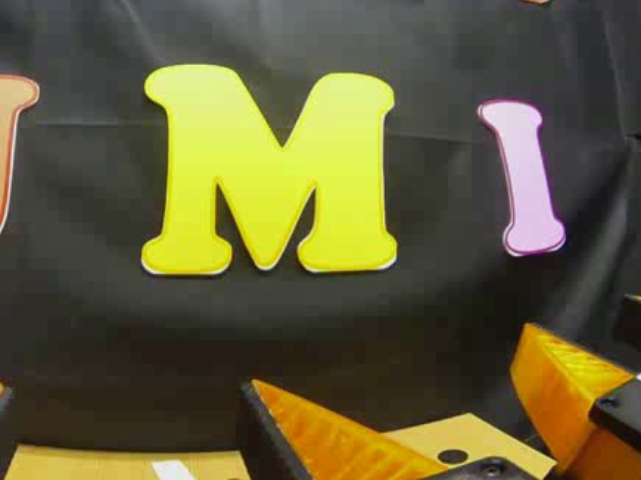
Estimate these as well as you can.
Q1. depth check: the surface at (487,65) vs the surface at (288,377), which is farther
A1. The surface at (487,65).

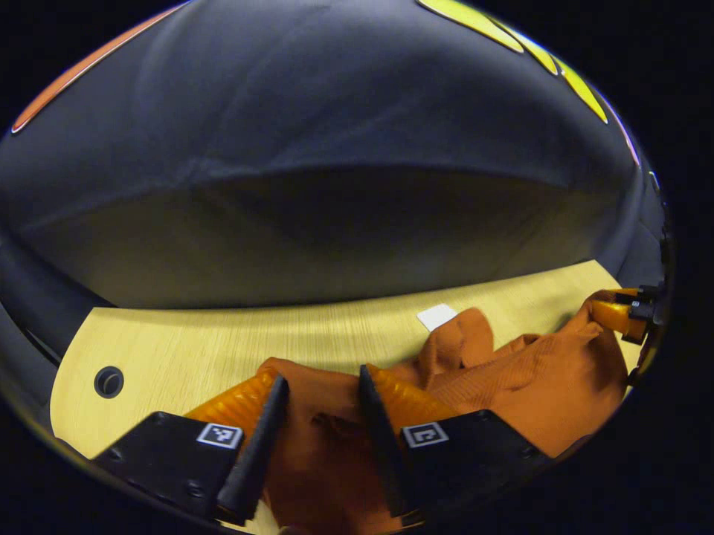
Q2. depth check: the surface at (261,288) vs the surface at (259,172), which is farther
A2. The surface at (261,288).

